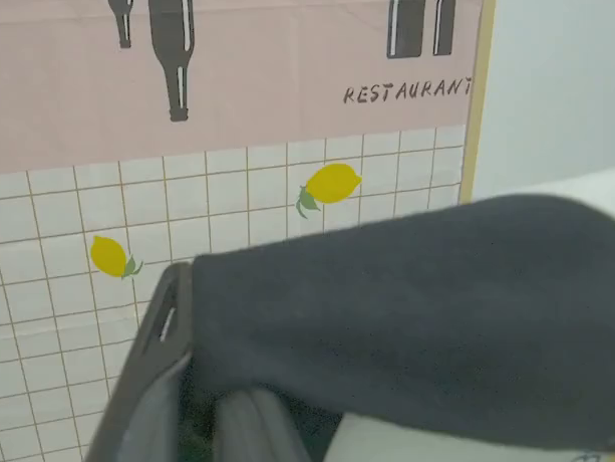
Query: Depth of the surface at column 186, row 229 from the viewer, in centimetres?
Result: 57.0 centimetres or so.
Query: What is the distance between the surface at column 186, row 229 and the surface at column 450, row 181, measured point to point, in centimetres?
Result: Roughly 35.3 centimetres.
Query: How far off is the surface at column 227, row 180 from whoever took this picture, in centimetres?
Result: The camera is 57.4 centimetres from the surface at column 227, row 180.
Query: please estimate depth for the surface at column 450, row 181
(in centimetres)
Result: Looks like 70.8 centimetres.
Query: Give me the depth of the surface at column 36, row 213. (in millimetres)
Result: 487 millimetres.
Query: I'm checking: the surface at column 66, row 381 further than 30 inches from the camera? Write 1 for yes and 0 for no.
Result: 0
